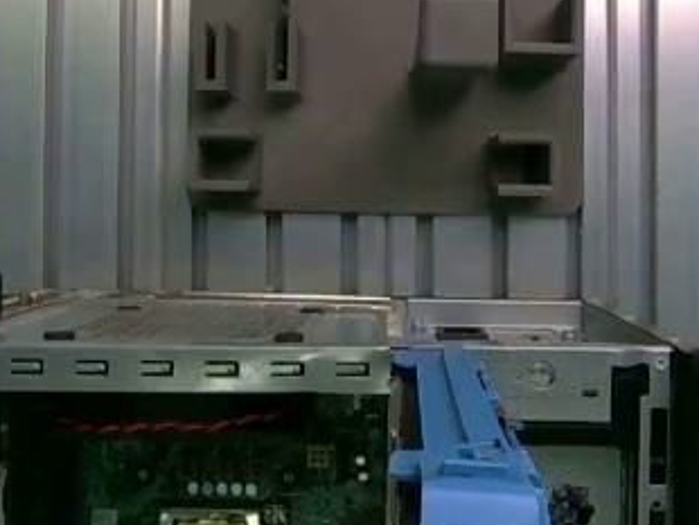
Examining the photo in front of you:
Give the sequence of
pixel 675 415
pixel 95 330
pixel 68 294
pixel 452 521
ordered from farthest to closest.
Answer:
pixel 68 294, pixel 95 330, pixel 675 415, pixel 452 521

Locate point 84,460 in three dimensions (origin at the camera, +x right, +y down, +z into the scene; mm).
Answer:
(-134, 100, 471)

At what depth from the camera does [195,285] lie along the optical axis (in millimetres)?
477

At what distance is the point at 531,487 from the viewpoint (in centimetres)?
13.4

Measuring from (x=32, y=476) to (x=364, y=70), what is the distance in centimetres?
25.0

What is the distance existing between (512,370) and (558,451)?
38 mm

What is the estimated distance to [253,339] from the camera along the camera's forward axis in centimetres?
32.2

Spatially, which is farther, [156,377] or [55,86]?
[55,86]

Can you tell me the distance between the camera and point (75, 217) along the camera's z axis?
0.478 m

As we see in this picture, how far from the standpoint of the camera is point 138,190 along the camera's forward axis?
476 millimetres

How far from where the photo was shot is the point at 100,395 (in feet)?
1.060

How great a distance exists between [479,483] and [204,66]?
34.7 cm

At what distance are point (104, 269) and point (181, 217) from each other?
0.048m

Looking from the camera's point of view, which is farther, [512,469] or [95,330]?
[95,330]

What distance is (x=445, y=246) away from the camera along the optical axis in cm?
47.0

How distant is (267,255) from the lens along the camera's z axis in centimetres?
47.4

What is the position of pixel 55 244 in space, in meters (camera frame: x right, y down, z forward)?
(-0.154, -0.010, 0.480)
